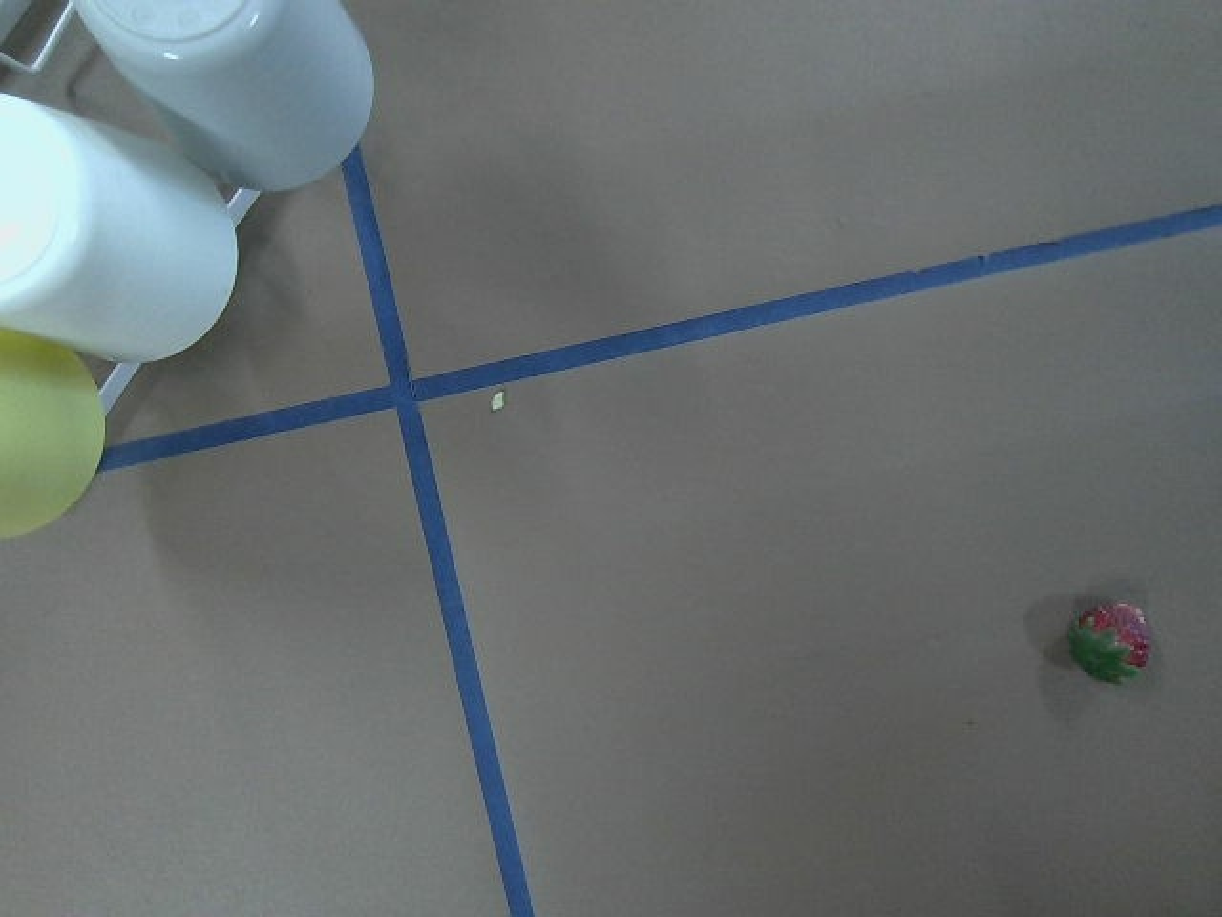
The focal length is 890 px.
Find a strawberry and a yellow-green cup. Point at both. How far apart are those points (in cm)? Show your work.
Strawberry: at (1110, 635), depth: about 37.6 cm
Yellow-green cup: at (52, 419), depth: about 27.6 cm
Difference in the image plane: about 39.5 cm
Depth difference = 37.6 - 27.6 = 10.0 cm
Distance = sqrt(difference in the image plane^2 + depth difference^2) = sqrt(39.5^2 + 10.0^2) = 40.7 cm
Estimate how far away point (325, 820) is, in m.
0.381
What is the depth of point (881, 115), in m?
0.400
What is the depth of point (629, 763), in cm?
39.0
